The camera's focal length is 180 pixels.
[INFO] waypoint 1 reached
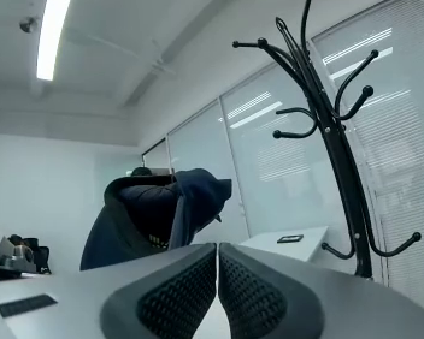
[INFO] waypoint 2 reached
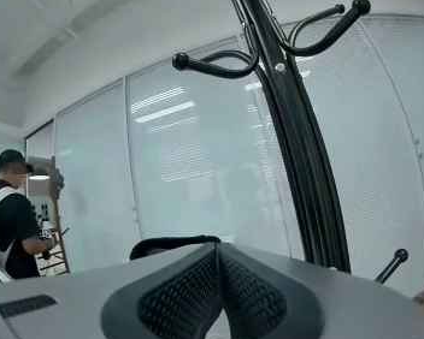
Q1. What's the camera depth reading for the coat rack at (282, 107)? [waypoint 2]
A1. Around 0.19 m.

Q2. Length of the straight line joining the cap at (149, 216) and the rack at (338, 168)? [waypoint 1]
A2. approx 0.36 m

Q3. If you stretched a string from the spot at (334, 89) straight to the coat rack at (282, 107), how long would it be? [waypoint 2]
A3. I get 1.21 m.

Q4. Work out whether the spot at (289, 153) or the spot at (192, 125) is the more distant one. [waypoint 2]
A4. The spot at (192, 125) is the farther one.

